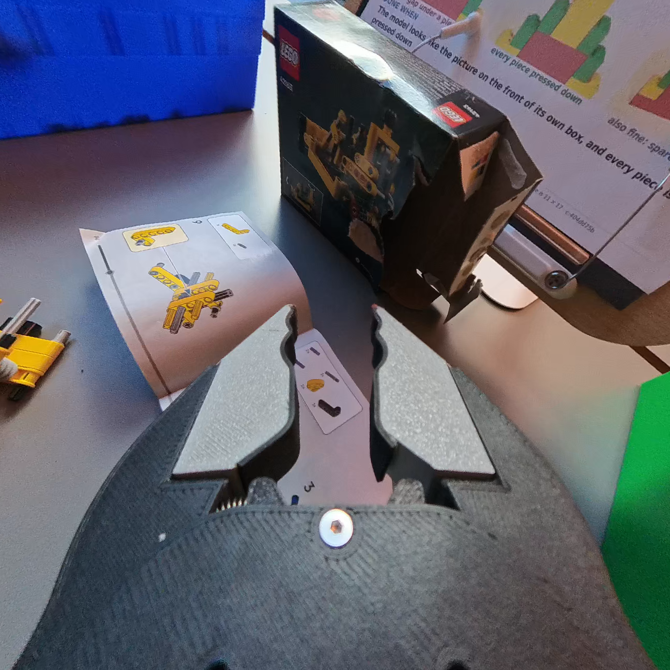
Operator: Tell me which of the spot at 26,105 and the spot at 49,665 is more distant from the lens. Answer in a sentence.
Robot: Of the spot at 26,105 and the spot at 49,665, the one farther from the camera is the spot at 26,105.
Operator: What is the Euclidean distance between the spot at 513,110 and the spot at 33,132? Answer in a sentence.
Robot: The segment joining the spot at 513,110 and the spot at 33,132 has a length of 14.4 inches.
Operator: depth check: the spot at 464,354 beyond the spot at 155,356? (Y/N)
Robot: Y
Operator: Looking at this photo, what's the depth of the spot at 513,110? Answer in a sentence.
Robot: The range from the camera to the spot at 513,110 is 7.2 inches.
